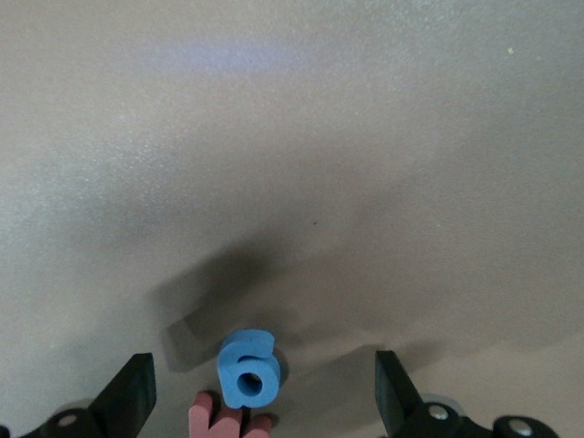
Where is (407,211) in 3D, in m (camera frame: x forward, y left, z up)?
(0.131, -0.040, 0.003)

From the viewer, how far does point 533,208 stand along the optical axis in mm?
129

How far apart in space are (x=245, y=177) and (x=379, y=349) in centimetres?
8.6

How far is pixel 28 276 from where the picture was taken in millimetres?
146

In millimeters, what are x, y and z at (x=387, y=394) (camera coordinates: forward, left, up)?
(129, -33, -61)

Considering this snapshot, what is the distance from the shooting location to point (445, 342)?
147 millimetres

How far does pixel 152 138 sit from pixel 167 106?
1.2 cm

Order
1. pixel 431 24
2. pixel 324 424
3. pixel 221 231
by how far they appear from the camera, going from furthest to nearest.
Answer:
pixel 324 424, pixel 221 231, pixel 431 24

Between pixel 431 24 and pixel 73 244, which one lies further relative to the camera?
pixel 73 244

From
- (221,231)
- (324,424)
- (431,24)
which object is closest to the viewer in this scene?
(431,24)

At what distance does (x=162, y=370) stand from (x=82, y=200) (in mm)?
78

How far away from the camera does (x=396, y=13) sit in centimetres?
11.2

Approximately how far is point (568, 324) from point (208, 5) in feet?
0.562

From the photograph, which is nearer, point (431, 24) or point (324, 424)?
point (431, 24)

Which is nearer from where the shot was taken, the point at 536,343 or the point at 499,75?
the point at 499,75

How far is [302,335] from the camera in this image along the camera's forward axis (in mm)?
148

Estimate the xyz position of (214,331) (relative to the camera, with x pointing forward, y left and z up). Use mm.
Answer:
(150, 31, -45)

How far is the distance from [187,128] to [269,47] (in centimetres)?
3.7

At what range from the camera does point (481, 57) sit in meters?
0.115

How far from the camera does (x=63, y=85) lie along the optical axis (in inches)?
4.83

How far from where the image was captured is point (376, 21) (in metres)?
0.113

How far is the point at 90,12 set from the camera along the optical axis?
11.6 cm

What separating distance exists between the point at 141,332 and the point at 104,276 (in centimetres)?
2.8
